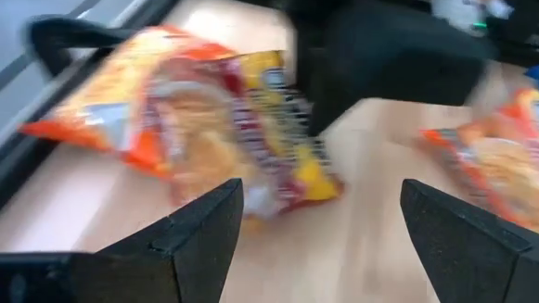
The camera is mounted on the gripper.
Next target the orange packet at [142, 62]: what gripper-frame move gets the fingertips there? 4.8 inches left / 1.3 inches up / 5.0 inches forward
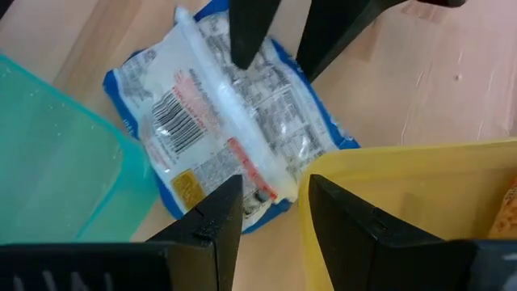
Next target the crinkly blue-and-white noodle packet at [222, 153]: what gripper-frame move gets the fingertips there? 1.1 inches left / 0.2 inches up / 1.1 inches forward
